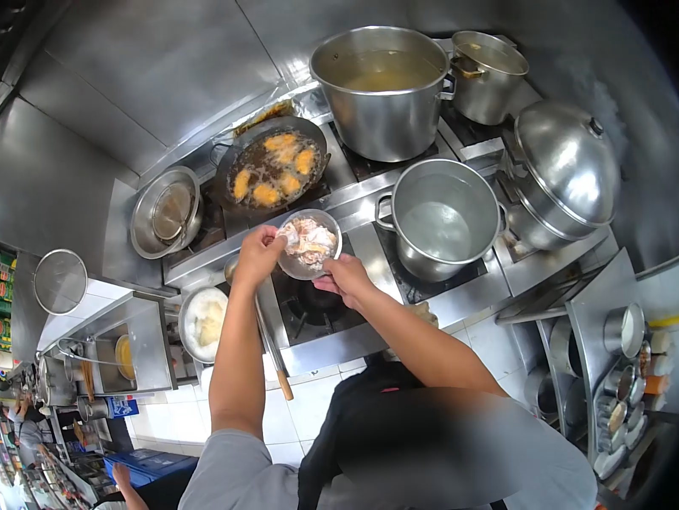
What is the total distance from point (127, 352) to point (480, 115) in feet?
6.72

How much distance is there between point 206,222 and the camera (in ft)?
3.18

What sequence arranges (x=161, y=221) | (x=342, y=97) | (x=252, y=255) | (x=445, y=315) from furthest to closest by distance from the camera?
(x=161, y=221)
(x=445, y=315)
(x=342, y=97)
(x=252, y=255)

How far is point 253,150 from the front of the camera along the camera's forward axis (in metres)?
0.84

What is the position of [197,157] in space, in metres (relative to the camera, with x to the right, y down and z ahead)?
(-0.556, -0.397, 0.879)

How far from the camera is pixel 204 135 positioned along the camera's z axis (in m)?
0.84

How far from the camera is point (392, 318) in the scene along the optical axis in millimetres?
433

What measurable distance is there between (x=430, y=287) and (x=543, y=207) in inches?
17.00

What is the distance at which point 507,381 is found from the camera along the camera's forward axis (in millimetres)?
1206

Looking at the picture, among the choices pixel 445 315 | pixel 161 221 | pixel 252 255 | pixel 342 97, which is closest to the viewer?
pixel 252 255

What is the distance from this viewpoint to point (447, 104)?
84.0cm

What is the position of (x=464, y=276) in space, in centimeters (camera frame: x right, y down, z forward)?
(40.5, 6.7, 77.1)

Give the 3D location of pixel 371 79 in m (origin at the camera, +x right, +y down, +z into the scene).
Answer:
(0.105, -0.509, 0.636)

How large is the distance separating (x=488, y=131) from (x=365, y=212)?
0.57 m

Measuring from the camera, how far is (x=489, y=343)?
127.0cm

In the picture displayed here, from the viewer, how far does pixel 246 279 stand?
0.43 m

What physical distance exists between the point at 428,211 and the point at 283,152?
1.645 feet

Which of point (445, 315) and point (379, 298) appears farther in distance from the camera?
point (445, 315)

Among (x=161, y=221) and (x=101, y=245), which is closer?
(x=101, y=245)

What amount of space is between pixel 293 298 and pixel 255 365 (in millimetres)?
459

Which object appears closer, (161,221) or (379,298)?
(379,298)

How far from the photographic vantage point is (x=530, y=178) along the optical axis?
527mm

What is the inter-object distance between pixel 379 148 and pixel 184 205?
2.308 feet
